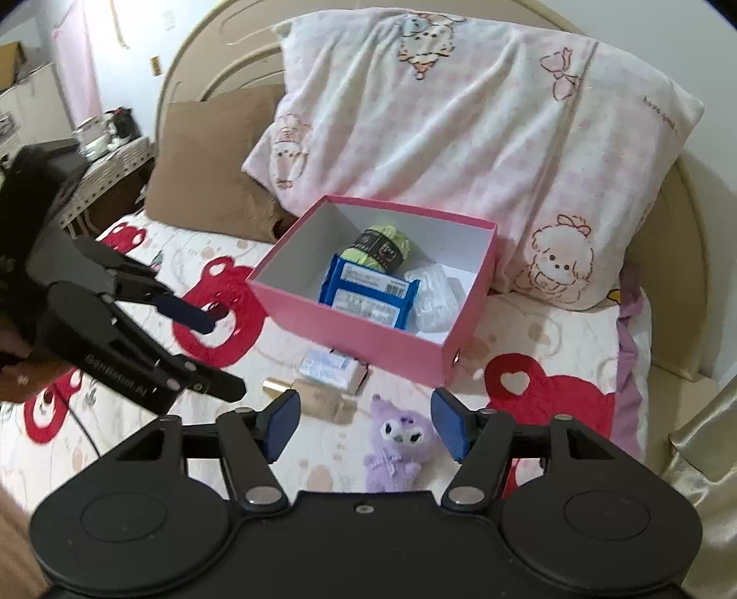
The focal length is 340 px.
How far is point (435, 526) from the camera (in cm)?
5.0
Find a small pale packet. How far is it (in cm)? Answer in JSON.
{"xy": [329, 367], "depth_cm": 43.6}
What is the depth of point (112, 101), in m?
1.143
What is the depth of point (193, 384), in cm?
17.0
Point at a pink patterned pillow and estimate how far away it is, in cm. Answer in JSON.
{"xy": [460, 129], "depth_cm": 39.5}
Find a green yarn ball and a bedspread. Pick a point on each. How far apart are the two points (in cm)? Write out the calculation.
Green yarn ball: pixel (382, 244), depth ~ 48.4 cm
Bedspread: pixel (548, 397), depth ~ 35.8 cm
Difference in the image plane ~ 27.8 cm
Depth difference = 48.4 - 35.8 = 12.6 cm
Total distance = sqrt(difference in the image plane**2 + depth difference**2) = sqrt(27.8**2 + 12.6**2) = 30.5 cm
